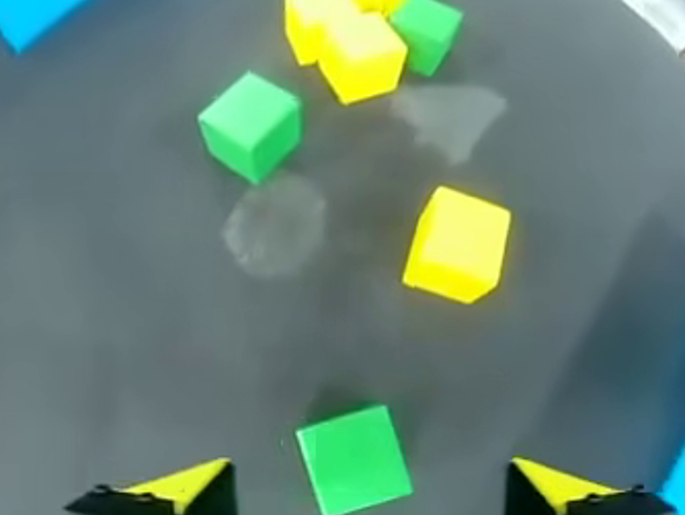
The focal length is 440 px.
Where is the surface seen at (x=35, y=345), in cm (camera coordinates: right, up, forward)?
(-13.8, -3.3, 15.6)

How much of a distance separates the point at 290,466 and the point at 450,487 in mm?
62

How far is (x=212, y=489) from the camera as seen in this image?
0.092m

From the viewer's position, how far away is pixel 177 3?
0.225 metres

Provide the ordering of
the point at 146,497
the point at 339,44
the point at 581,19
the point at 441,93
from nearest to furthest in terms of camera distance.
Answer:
1. the point at 146,497
2. the point at 339,44
3. the point at 441,93
4. the point at 581,19

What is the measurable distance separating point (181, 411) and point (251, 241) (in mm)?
73

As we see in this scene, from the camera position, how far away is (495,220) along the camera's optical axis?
15.1 cm

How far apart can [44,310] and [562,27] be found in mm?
341

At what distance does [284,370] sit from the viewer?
159mm

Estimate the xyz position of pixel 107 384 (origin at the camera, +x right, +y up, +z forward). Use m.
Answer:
(-0.097, -0.048, 0.153)

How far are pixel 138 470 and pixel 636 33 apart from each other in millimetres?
419

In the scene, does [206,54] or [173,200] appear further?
[206,54]

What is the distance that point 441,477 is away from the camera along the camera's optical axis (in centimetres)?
14.7

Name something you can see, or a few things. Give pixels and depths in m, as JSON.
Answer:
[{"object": "black tabletop", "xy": [66, 308], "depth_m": 0.162}, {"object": "small green cube", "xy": [355, 460], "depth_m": 0.117}, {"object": "lone yellow cube", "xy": [458, 243], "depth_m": 0.148}]

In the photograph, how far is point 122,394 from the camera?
0.498ft

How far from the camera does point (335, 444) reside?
119 mm

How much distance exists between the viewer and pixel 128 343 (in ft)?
0.521

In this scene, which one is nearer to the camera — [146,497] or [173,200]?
[146,497]
